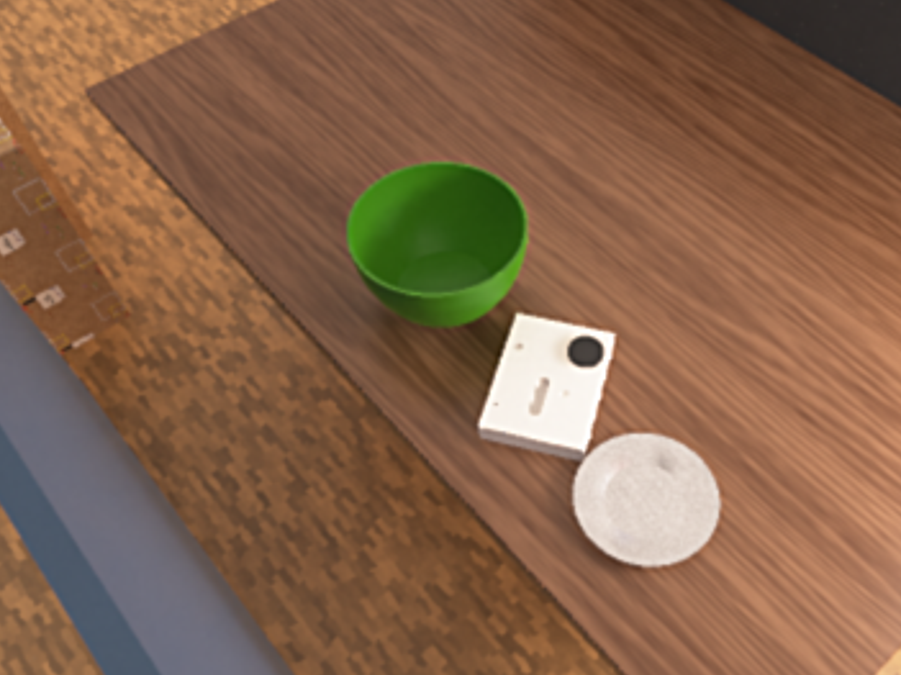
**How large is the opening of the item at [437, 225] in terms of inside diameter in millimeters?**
242

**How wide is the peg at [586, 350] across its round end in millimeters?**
52

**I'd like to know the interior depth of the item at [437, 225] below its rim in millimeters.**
132

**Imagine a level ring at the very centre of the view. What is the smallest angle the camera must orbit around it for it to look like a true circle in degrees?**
37

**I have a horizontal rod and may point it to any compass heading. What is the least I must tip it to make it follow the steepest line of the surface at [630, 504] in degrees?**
0

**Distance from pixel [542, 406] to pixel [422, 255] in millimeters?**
336

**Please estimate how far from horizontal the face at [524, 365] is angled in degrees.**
0

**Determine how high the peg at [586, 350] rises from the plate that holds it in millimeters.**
9

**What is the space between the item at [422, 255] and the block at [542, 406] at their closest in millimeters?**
31

